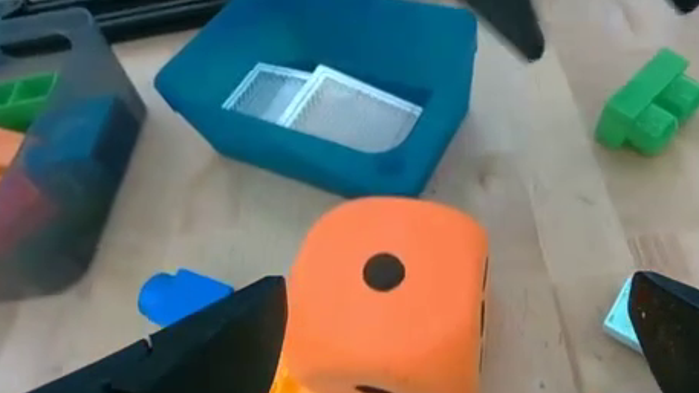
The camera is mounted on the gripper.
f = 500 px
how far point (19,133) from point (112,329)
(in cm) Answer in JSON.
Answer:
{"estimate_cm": 18.9}
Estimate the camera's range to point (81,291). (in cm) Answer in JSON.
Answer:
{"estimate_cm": 33.7}
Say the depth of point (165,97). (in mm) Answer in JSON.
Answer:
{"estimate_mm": 333}
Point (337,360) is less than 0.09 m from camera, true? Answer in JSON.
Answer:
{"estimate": false}
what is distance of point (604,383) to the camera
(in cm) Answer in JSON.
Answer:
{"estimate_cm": 22.2}
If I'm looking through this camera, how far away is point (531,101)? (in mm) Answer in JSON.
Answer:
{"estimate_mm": 336}
